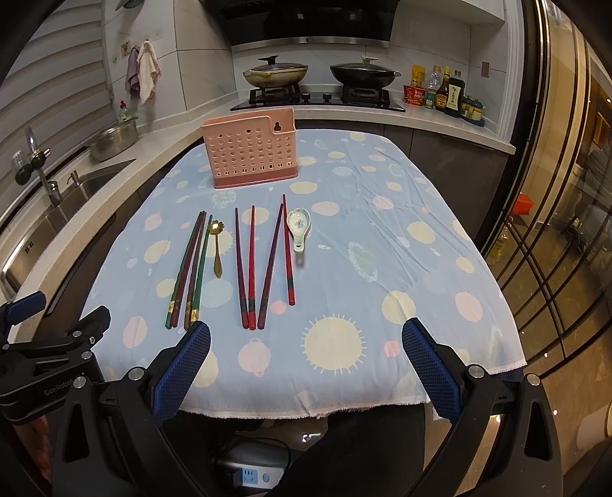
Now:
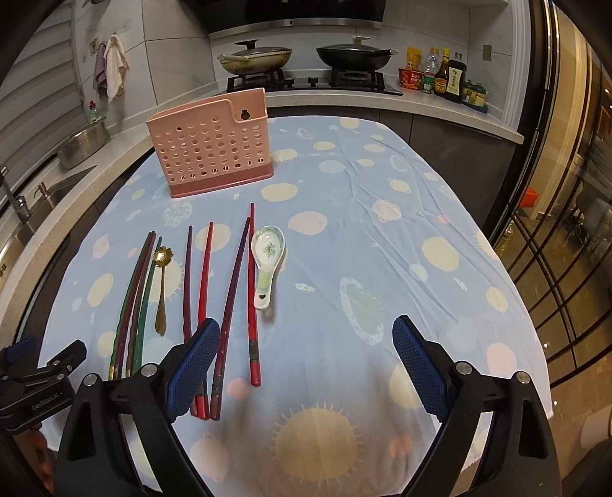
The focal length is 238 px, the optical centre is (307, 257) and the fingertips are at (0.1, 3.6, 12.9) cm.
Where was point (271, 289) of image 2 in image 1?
[301, 247]
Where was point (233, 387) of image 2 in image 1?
[275, 306]
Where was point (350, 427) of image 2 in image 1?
[356, 331]
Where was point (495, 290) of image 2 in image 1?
[464, 259]
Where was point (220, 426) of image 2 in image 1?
[264, 332]
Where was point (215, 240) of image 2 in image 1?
[257, 217]
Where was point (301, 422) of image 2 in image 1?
[322, 326]
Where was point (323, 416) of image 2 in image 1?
[337, 323]
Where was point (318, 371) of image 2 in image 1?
[334, 296]
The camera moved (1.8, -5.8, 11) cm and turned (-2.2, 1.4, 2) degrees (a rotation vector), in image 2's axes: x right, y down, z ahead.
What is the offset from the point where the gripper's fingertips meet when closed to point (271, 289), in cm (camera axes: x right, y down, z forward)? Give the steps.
Same point in image 1: (301, 247)
Lens distortion: small
Without the rotation = (301, 247) rotated by (2.2, -1.4, -2) degrees = (295, 238)
Shift in y = 238 - 289 = -51 px
Pixels from centre = 238 - 257 = -19 px
Depth = (focal length × move down - pixels from centre × move ahead) / shift = (238 × (-5.8) - (-19) × 11) / (-51) = (-1380.4 - (-209)) / (-51) = -1171.4 / (-51) = 23.0 cm
Right of the camera = (x - centre x) × depth / focal length = (271 - 307) × 23.0 / 238 = -3.5 cm
Down from the camera = (y - centre y) × depth / focal length = (289 - 257) × 23.0 / 238 = 3.1 cm
Offset = (right, down, depth) - fingertips = (-3.5, 3.1, 23.0) - (0.1, 3.6, 12.9) = (-3.6, -0.5, 10.1) cm
Between the fingers? no
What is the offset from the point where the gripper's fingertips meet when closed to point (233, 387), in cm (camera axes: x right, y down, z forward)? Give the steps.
Same point in image 1: (275, 306)
Lens distortion: too large to triangulate
Estimated depth ≈ 16.7 cm
Right of the camera ≈ -6.0 cm
Down from the camera ≈ 10.7 cm
Offset = (right, down, depth) - fingertips = (-6.0, 10.7, 16.7) - (0.1, 3.6, 12.9) = (-6.1, 7.1, 3.8) cm
Between the fingers? no
